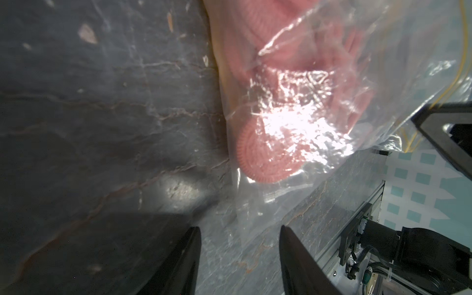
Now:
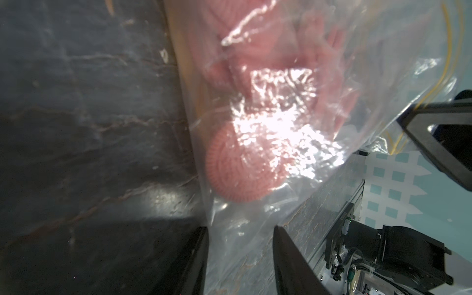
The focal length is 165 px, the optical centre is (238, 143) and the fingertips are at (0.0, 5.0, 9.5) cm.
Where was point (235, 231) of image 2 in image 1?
[255, 210]
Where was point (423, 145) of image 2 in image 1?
[437, 143]
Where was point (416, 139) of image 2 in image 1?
[430, 137]
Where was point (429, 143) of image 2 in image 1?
[444, 141]
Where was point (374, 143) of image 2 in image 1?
[388, 141]
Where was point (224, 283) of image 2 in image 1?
[245, 257]
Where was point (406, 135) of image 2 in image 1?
[420, 134]
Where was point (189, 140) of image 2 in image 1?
[224, 128]
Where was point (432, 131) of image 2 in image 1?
[448, 131]
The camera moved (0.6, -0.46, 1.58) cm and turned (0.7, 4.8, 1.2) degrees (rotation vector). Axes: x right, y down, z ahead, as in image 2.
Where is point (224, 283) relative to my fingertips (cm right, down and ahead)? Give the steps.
Same point in image 1: (245, 257)
Lens distortion: small
Corrected for the turn = (245, 257) rotated by (-0.7, -4.8, -1.2) degrees = (234, 260)
Parallax in y = 260 - 283 = -23 px
Pixels from centre = 260 - 143 = 117 px
Depth = (focal length * move down - pixels from centre * move ahead) / parallax = (165 * (-0.46) - 117 * 1.58) / (-23) = (-75.9 - 184.86) / (-23) = -260.76 / (-23) = 11.3 cm
Right of the camera ~ -0.9 cm
Down from the camera ~ 9.0 cm
Offset = (right, down, depth) - fingertips = (-0.9, 9.0, 11.3) - (0.0, 5.0, 9.5) = (-0.9, 4.0, 1.8) cm
Would closing now pinch that exact spot? no
